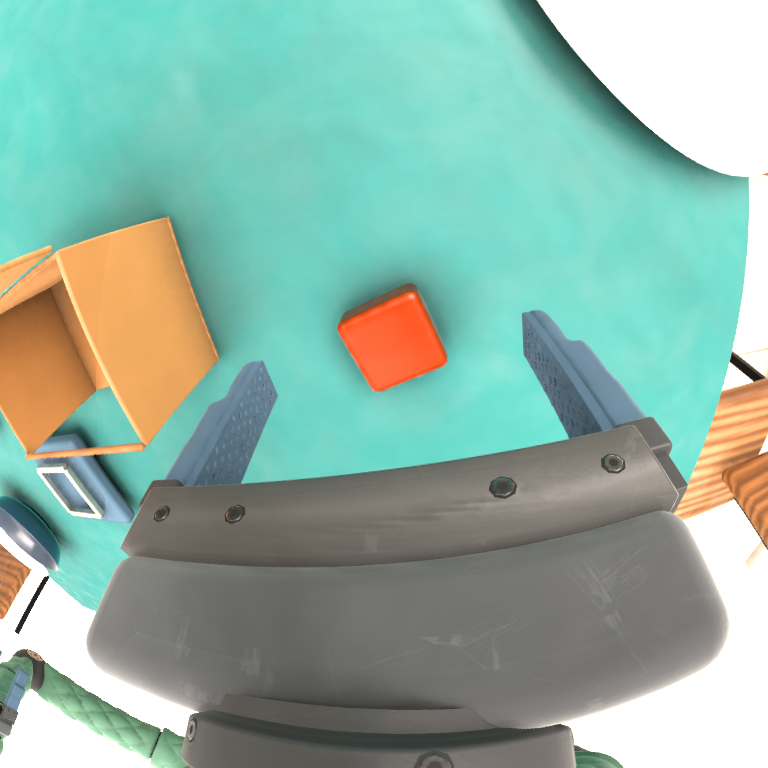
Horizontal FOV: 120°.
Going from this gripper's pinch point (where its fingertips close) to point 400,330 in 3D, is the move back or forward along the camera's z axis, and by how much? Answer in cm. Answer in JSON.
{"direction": "forward", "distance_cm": 3.6}

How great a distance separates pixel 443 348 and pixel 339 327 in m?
0.06

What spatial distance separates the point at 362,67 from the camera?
0.453 feet

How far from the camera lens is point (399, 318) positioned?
185mm

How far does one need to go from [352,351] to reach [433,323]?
46 millimetres

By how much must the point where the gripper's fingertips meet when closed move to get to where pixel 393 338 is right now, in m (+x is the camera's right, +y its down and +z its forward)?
(0.002, -0.012, 0.039)

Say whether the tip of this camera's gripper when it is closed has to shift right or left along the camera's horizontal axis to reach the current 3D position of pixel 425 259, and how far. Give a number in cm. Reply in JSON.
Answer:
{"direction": "right", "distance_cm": 1.9}

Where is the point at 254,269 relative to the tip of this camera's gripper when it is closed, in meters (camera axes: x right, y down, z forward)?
(-0.079, -0.055, 0.045)

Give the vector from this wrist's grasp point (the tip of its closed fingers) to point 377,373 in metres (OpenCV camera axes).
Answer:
(-0.007, 0.006, 0.050)

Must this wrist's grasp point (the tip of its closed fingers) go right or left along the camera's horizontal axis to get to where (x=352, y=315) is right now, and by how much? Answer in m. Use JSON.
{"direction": "left", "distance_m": 0.020}

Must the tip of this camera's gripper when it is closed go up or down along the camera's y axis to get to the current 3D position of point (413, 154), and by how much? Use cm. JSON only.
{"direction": "up", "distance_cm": 10.6}

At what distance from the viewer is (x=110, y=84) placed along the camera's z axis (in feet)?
0.42

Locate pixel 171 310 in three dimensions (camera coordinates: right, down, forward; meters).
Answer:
(-0.120, -0.041, 0.180)

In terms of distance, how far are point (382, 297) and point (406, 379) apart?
0.155 ft

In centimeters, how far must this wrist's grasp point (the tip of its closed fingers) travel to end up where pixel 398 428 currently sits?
10.8

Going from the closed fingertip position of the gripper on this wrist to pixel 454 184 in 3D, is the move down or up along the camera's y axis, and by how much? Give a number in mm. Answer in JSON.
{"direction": "up", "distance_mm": 93}

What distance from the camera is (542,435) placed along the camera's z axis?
25.0cm

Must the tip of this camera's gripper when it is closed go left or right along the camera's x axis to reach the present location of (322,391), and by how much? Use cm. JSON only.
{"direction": "left", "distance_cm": 4.4}

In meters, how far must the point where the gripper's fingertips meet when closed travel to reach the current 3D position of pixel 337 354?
0.08

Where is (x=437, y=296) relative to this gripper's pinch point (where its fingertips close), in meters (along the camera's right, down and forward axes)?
(0.027, -0.038, 0.050)
